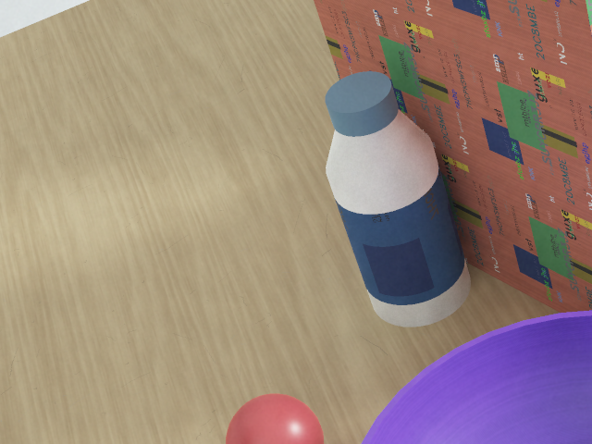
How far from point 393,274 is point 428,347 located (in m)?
0.04

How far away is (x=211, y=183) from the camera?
2.543 feet

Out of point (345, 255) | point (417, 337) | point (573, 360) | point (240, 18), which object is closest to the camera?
point (573, 360)

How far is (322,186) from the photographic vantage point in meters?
0.74

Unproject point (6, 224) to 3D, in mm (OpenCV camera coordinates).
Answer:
(-174, 1, 804)

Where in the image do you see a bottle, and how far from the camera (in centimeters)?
[393, 204], 59.0 centimeters

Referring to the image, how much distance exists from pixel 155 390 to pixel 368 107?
0.612 ft

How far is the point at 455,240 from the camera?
0.63 m

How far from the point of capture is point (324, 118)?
79.2cm

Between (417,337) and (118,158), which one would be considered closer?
(417,337)

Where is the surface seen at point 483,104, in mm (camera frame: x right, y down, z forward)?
(79, -49, 560)

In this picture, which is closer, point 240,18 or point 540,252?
point 540,252

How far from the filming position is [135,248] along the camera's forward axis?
749mm

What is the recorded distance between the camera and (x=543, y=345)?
1.806ft

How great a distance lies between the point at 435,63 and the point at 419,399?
0.469 feet

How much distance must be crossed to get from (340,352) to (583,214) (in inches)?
5.79

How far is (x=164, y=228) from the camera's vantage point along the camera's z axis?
755 millimetres

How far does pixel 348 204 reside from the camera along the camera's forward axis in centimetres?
59.9
